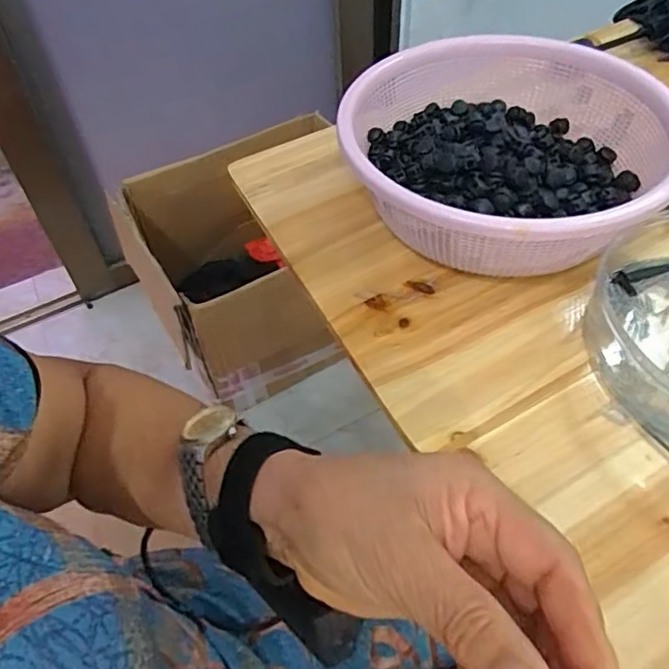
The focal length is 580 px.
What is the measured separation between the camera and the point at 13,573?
0.769ft

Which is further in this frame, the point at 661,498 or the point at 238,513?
the point at 661,498

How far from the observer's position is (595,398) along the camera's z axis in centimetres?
43.3

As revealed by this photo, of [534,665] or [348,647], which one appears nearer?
[534,665]

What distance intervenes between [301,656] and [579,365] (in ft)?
1.114

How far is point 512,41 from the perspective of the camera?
530 millimetres

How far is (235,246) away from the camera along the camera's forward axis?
144.8 cm

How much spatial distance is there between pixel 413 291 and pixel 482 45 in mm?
263

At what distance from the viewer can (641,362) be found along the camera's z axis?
0.442m

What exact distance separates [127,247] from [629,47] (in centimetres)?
100.1

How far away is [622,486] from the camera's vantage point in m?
0.398

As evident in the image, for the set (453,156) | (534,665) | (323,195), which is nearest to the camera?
(534,665)

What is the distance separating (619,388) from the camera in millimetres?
434

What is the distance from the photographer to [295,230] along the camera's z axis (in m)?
0.549

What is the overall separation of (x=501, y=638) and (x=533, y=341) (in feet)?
0.949

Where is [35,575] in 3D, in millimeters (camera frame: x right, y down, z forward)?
(-118, 90, 242)

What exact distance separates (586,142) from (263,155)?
32.8 cm

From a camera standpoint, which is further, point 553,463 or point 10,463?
point 553,463

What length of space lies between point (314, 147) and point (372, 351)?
27.4 cm

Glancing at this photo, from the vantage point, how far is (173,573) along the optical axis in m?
0.532

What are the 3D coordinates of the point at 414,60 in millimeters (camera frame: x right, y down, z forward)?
(80, -275, 543)

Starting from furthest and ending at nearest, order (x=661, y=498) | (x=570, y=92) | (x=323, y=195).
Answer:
1. (x=570, y=92)
2. (x=323, y=195)
3. (x=661, y=498)

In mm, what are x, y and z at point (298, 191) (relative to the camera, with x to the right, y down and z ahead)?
(-39, -152, 586)
